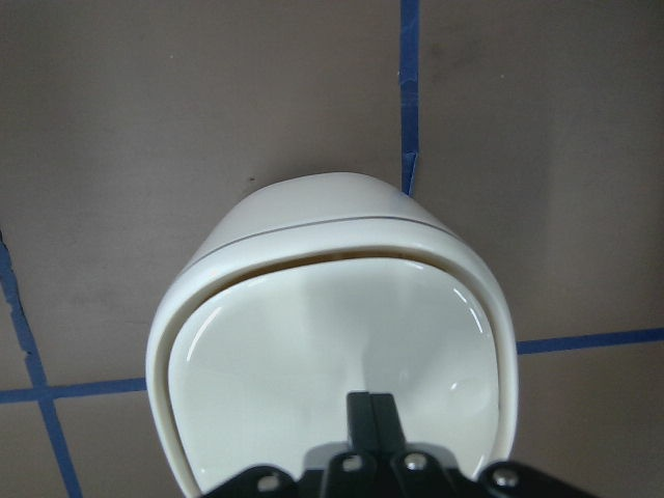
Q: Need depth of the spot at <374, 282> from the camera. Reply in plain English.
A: It's about 6.0 inches away.
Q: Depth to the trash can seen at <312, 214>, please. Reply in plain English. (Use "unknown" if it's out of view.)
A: Its depth is about 6.8 inches.
